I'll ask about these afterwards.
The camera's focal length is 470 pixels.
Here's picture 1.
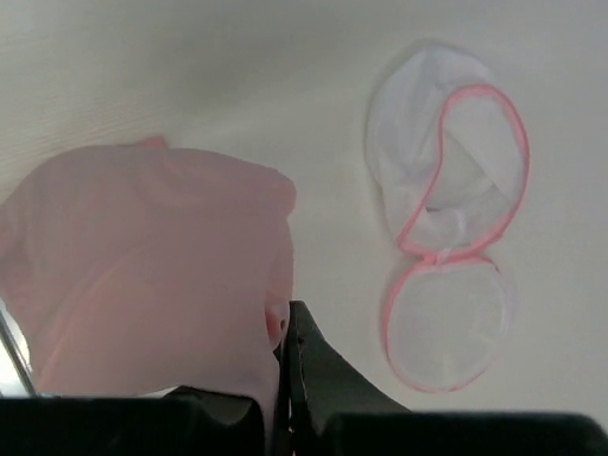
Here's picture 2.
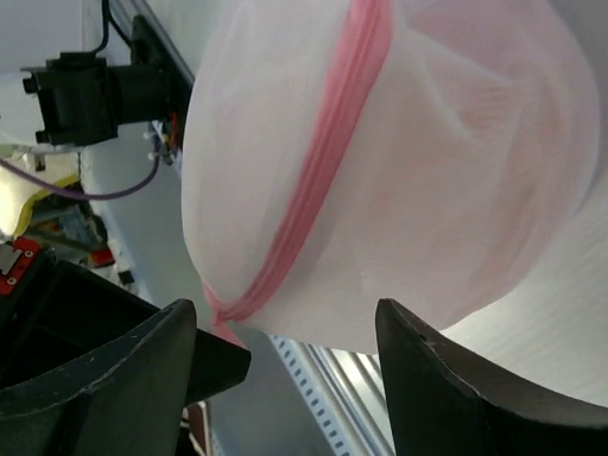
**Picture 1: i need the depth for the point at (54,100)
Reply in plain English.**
Roughly 38.5 cm.

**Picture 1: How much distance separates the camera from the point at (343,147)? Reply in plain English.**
About 45.9 cm.

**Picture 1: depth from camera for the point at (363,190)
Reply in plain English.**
The point at (363,190) sits about 47.3 cm away.

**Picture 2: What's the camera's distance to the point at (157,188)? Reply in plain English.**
Its depth is about 65.5 cm.

